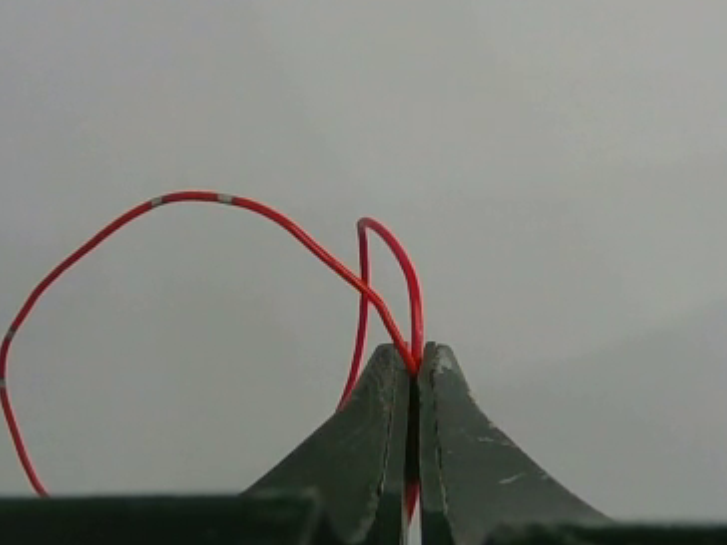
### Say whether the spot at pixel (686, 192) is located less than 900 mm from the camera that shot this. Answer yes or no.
yes

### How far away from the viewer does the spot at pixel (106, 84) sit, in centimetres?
45.3 cm

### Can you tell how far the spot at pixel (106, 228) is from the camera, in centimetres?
49.9 cm

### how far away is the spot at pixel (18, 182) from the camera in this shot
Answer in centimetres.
47.1 cm

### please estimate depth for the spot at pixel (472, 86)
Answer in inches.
19.9 in

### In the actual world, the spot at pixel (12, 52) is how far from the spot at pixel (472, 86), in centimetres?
27.2 cm

